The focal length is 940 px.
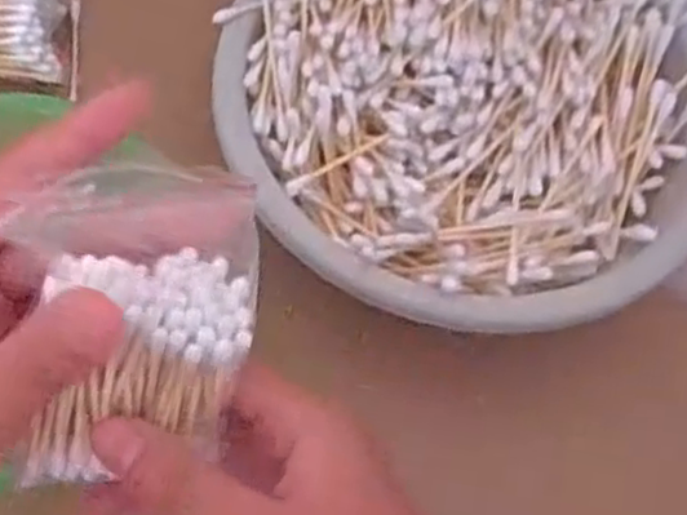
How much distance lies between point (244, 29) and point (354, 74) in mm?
50

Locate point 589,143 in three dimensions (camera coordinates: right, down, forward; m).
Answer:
(0.093, -0.045, 0.399)

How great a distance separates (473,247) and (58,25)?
224mm

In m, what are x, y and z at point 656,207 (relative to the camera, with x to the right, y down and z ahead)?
(0.121, -0.020, 0.409)

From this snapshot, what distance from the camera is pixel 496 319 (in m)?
0.358

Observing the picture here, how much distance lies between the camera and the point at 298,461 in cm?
26.7

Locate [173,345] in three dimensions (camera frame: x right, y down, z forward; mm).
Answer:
(-43, 22, 236)

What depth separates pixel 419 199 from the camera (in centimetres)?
38.2

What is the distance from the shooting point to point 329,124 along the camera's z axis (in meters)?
0.370

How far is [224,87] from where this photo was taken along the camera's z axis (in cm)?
37.5

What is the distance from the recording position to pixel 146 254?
24.9 cm

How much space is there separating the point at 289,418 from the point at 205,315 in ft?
0.154

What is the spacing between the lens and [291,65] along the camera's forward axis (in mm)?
376

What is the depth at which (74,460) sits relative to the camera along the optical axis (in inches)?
10.31

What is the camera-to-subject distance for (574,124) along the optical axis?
39.9 cm

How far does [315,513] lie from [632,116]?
22.1cm
